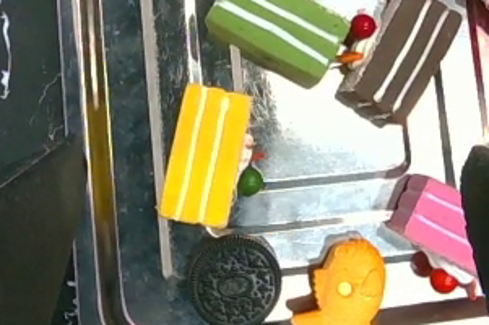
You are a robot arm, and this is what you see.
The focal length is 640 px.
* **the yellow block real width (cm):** 3.1
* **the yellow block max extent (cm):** 6.4
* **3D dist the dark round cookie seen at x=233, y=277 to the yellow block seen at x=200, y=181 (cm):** 5.1
